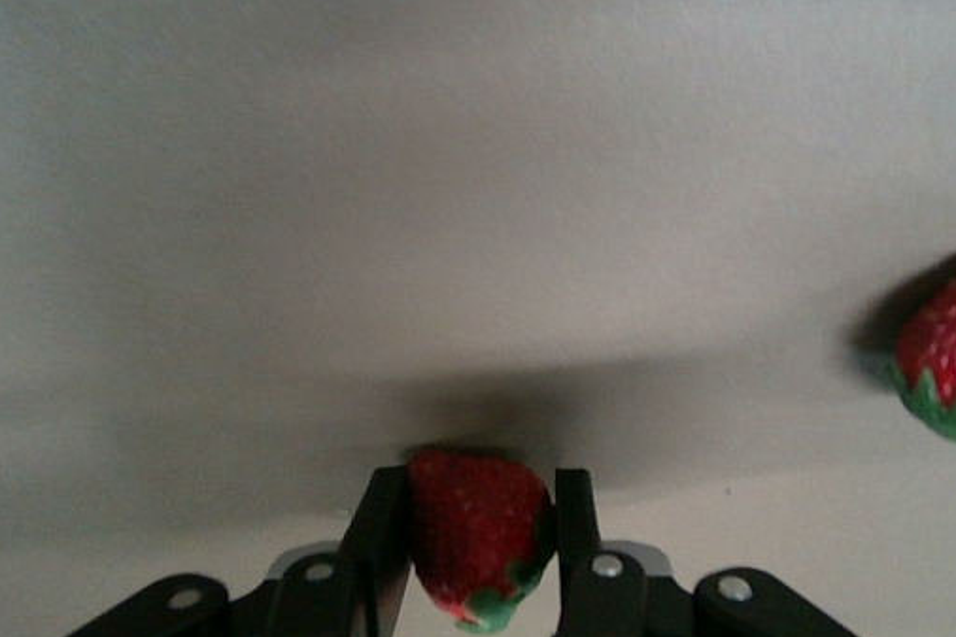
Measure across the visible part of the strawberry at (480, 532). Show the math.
Physical size ≈ 3.4 cm
Edge pixels: (480, 456), (480, 632)
Size in the image = 632 - 456 = 176 px
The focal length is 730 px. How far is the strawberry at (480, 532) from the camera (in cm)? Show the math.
Depth = focal length × physical size / size in the image = 730 × 3.4 / 176 = 14.1 cm
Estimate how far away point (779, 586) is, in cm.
10.9
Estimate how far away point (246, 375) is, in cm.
14.6
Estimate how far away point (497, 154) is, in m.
0.13
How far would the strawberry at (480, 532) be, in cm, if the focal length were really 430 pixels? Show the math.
Depth = focal length × physical size / size in the image = 430 × 3.4 / 176 = 8.3 cm
